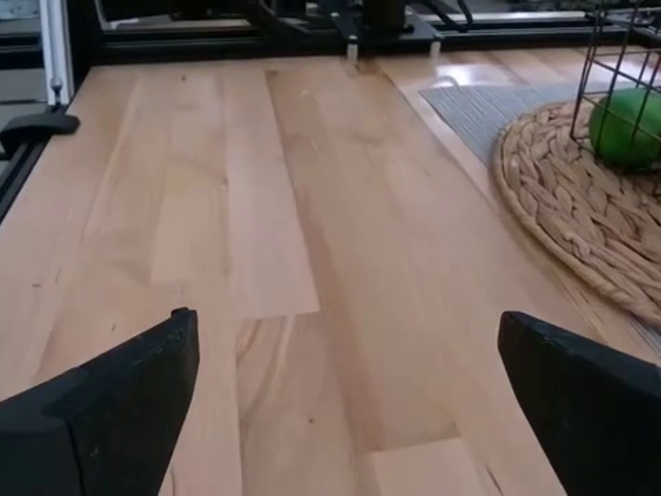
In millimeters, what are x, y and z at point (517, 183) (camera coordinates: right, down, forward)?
(133, -46, 323)

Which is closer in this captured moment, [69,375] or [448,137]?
[69,375]

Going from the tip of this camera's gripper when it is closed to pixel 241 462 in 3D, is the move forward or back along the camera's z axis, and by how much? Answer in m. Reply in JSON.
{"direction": "forward", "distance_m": 0.066}

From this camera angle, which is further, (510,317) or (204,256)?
(204,256)

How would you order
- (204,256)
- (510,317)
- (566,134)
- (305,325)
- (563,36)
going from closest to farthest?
(510,317), (305,325), (204,256), (566,134), (563,36)

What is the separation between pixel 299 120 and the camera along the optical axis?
1.359ft

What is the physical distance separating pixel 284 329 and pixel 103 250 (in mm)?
129

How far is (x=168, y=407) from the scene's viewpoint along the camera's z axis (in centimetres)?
8.5

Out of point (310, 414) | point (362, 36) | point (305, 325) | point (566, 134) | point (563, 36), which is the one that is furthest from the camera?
point (563, 36)

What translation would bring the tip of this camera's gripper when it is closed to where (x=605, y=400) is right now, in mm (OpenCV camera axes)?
(39, 6, -34)

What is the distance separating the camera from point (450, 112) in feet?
1.43

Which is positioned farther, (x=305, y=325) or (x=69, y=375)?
(x=305, y=325)

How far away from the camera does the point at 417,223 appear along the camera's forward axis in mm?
300

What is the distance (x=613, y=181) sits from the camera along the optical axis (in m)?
0.33

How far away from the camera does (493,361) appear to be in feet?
0.72

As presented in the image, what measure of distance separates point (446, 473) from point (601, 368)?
12.2cm

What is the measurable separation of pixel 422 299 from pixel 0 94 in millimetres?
471

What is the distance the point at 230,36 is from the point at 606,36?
0.51 metres

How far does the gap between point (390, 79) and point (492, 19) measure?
0.26m

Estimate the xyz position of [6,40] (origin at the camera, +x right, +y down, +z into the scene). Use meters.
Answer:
(-0.378, -0.242, 0.504)

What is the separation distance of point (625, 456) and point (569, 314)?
190 mm

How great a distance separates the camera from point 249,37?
0.54m

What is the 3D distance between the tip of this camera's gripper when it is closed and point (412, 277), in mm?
157

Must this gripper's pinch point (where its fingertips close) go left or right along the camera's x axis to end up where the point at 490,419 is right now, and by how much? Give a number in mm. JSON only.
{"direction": "right", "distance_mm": 63}

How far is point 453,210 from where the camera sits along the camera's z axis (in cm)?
31.3

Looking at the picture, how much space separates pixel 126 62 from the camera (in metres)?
0.51

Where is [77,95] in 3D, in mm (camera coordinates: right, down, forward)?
(-257, -154, 442)
